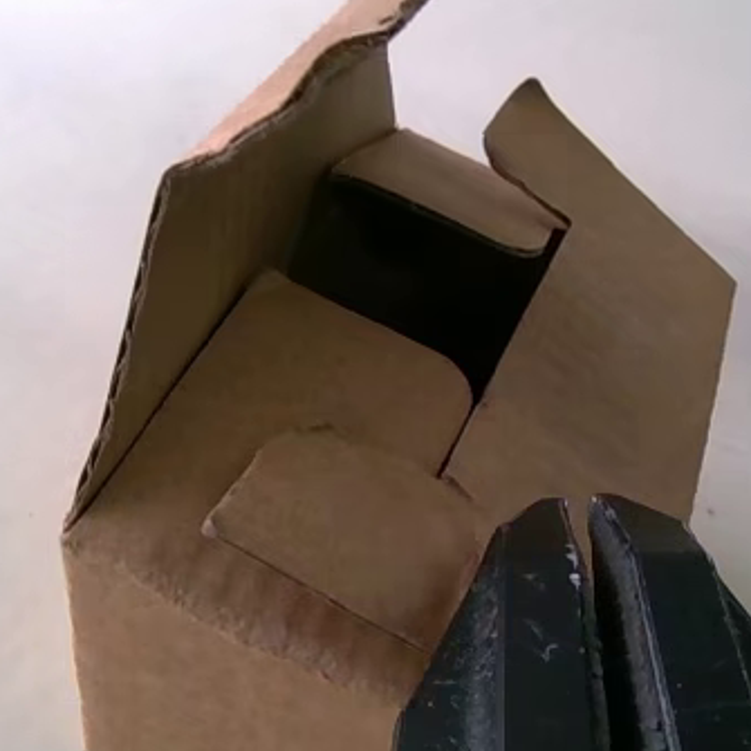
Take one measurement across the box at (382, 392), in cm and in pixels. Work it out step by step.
Physical size ≈ 12.7 cm
Endpoints: (86, 727), (598, 150)
Size in the image = √((598 − 86)² + (727 − 150)²) = 771 px
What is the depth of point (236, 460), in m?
0.10
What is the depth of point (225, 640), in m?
0.09
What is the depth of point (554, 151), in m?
0.15
